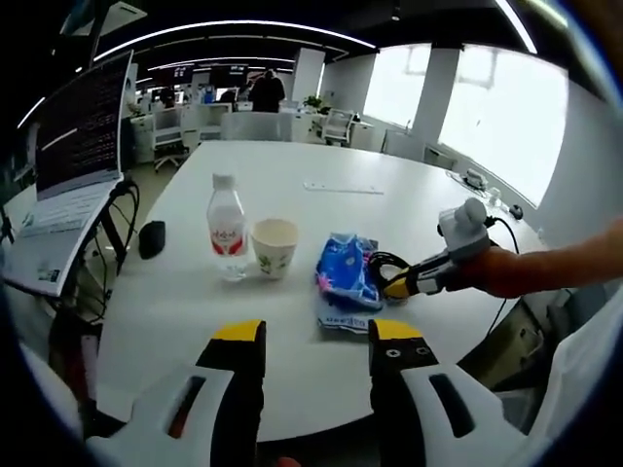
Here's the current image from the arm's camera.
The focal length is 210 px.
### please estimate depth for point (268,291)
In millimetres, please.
304 millimetres.

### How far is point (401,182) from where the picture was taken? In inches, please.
33.8 inches.

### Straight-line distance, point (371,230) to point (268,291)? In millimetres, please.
299 millimetres.

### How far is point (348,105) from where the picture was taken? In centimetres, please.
444.7 centimetres.

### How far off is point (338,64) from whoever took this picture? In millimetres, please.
4598 millimetres.

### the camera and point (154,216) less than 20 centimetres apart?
No.

